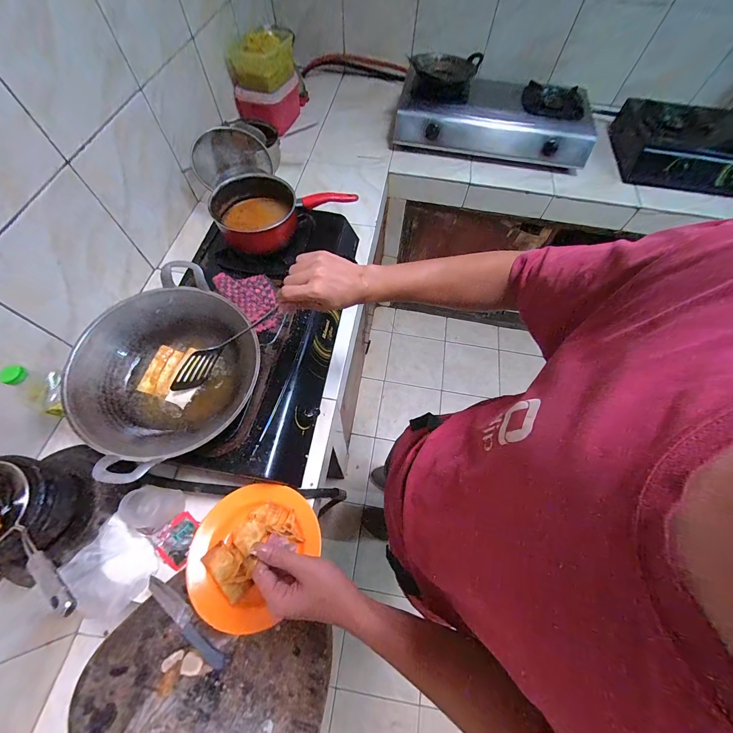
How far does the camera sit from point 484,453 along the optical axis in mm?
323

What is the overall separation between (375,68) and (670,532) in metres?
1.912

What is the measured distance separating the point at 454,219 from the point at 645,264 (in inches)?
43.74

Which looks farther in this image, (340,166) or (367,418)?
(367,418)

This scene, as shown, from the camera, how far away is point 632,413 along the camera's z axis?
7.79 inches

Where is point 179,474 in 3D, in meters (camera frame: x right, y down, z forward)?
(-0.358, 0.208, 0.593)

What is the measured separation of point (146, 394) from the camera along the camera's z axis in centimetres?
56.0

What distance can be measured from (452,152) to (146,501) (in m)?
1.374

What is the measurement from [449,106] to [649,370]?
122.5 centimetres

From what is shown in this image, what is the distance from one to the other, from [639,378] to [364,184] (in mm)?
1105

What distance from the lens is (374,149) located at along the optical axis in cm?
112.4

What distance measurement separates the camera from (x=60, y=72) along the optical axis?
0.564 meters

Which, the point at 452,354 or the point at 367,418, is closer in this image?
the point at 367,418

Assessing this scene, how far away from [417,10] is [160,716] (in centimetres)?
209.9

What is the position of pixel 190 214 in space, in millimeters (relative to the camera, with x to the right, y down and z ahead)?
(-533, -461, 935)

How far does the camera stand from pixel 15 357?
22.65 inches

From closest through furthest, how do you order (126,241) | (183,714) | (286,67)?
(183,714)
(126,241)
(286,67)

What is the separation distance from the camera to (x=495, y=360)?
1.647 meters

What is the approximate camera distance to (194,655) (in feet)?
1.578

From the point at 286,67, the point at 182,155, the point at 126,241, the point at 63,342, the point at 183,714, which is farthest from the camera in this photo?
the point at 286,67

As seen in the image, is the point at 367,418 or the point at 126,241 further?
the point at 367,418

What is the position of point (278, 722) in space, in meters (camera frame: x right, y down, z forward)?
(-0.129, 0.526, 0.456)

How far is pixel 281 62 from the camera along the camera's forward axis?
1072mm
